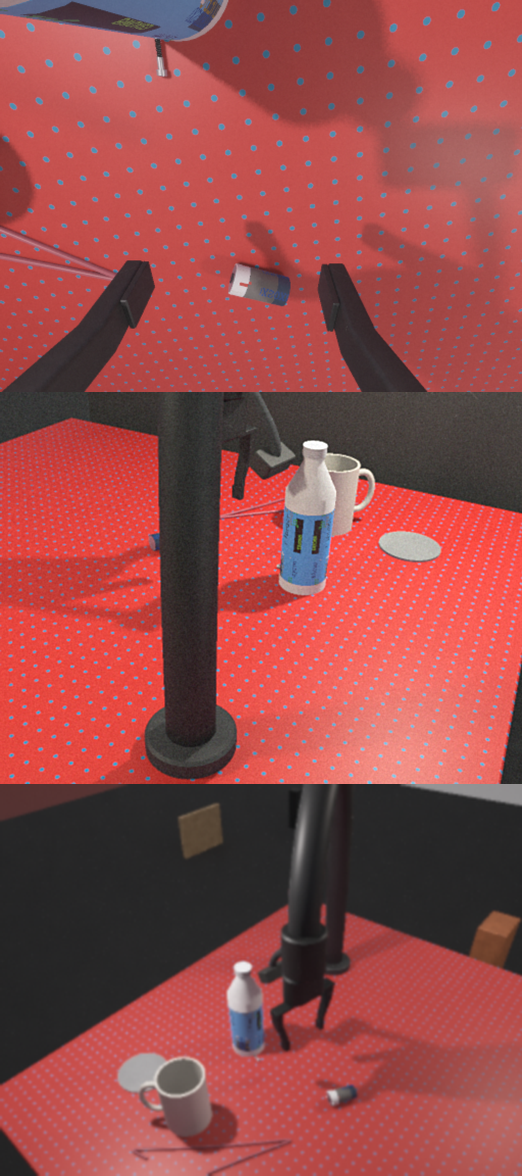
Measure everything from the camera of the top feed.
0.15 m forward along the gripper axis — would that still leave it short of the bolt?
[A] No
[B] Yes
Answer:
A
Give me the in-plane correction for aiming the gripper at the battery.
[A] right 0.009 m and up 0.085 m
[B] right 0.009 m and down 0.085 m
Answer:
B
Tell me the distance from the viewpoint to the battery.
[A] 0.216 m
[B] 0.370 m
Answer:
A
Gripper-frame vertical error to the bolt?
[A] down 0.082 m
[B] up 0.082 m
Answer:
B
